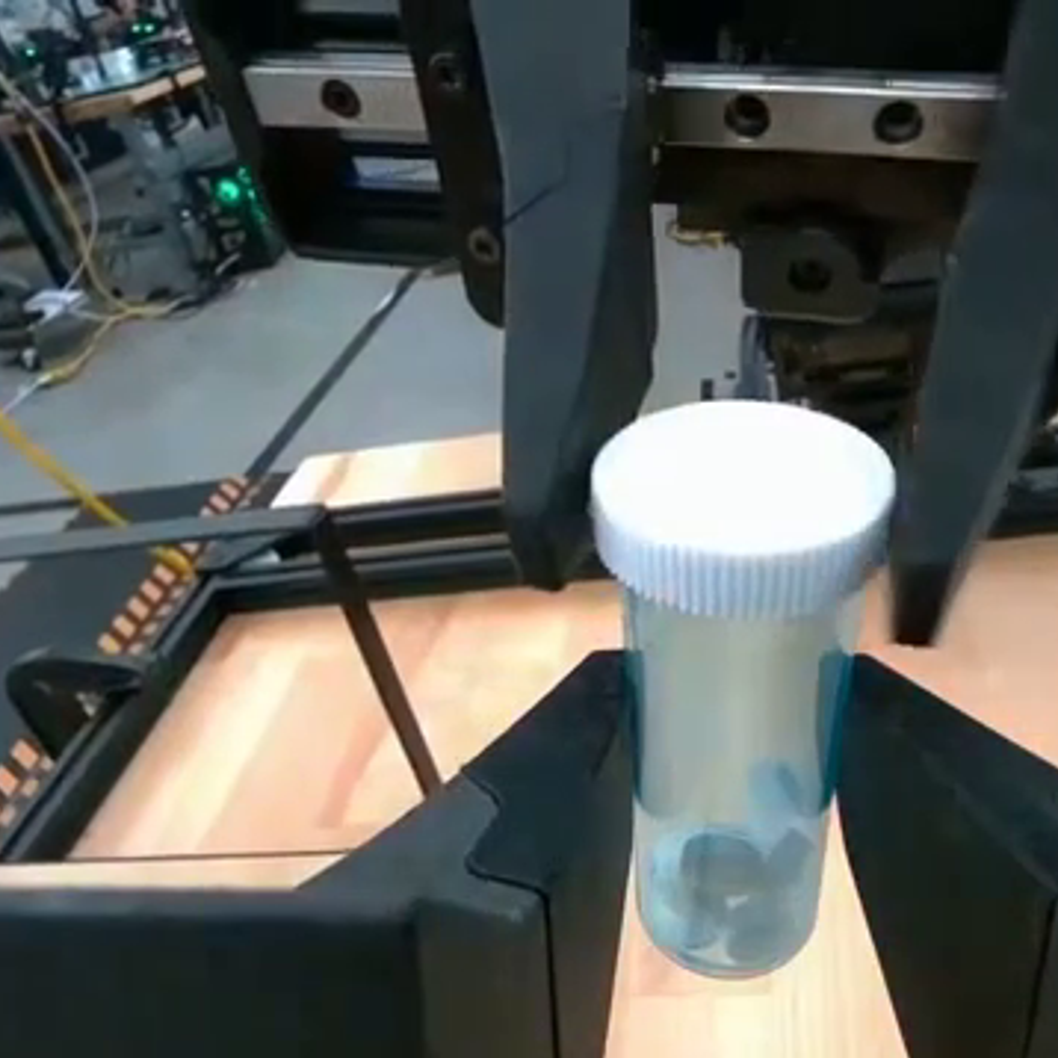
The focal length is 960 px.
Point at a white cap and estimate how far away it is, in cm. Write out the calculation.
Location: (737, 486)
Opposite edges: (592, 509), (888, 509)
Size in pixels = 888 - 592 = 296 px
Actual size ~ 2.4 cm
Depth = focal length * actual size / size in pixels = 960 * 2.4 / 296 = 7.8 cm
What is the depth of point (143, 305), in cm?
395.9
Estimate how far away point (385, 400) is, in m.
2.860
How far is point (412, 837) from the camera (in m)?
0.065
